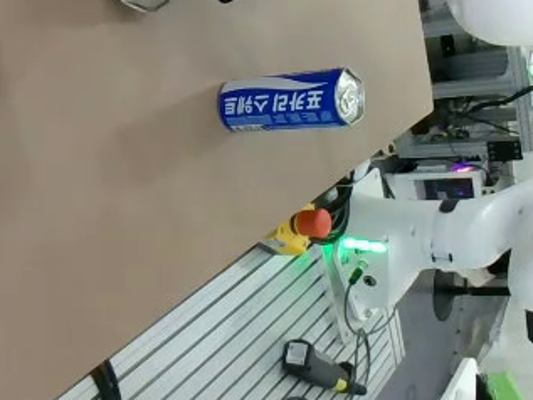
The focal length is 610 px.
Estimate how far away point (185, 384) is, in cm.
72.8
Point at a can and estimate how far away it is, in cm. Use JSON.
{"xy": [311, 100], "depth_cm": 51.9}
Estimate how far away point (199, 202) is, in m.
0.555
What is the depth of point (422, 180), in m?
3.285
